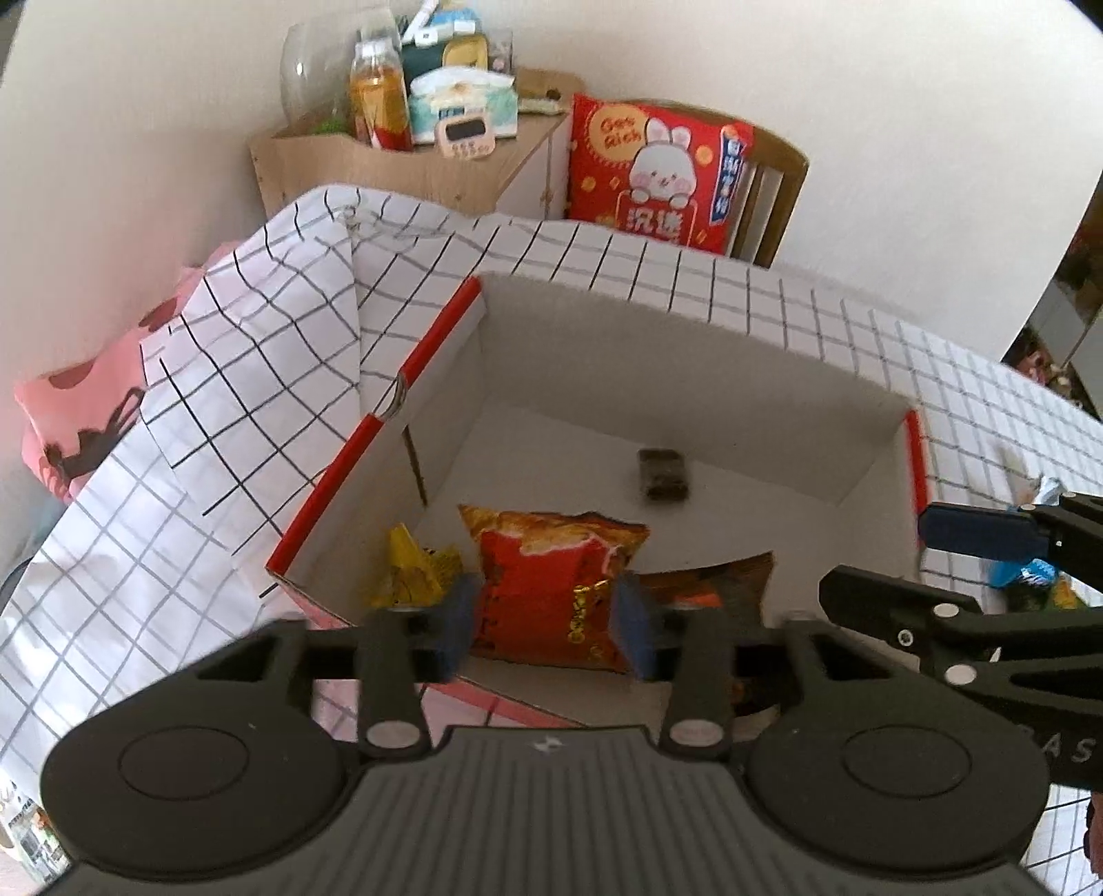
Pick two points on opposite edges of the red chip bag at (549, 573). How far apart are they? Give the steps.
Physical size ≈ 7.3 cm
Edges: (543, 664), (554, 513)
Size in pixels = √((554 - 543)² + (664 - 513)²) = 151 px
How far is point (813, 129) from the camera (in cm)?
78.5
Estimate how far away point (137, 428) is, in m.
0.29
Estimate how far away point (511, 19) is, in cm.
75.2
